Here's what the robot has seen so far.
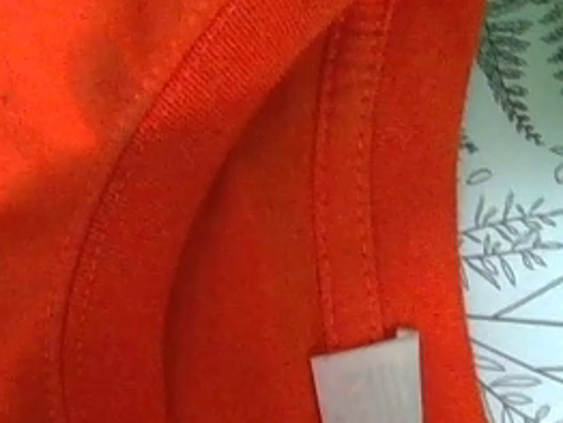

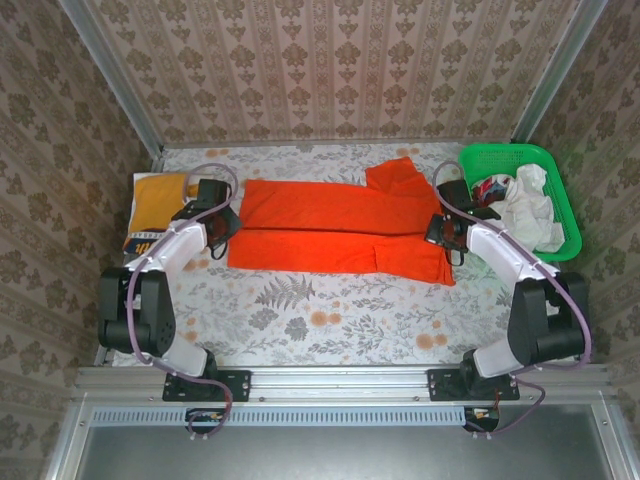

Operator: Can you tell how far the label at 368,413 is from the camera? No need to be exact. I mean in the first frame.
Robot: 16 centimeters.
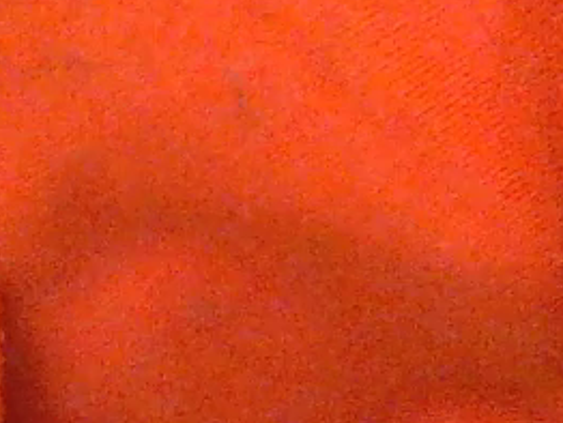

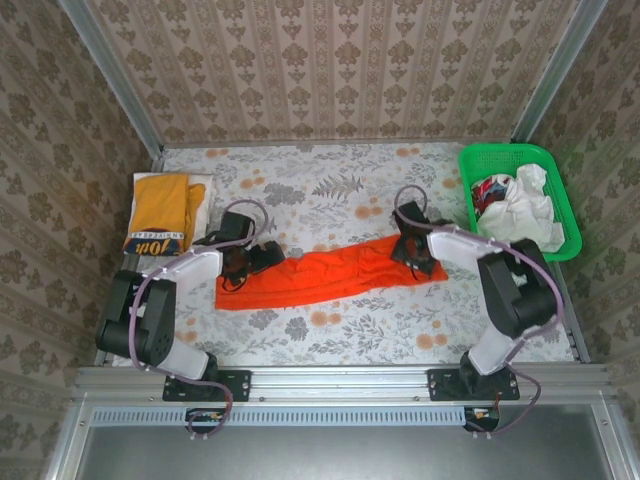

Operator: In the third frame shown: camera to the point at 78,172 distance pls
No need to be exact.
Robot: 9 centimeters.
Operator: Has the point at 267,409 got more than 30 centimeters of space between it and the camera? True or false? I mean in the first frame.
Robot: False.
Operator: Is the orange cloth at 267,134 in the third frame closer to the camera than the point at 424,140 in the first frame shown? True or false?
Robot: True.
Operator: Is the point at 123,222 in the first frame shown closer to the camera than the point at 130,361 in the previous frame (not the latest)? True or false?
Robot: False.
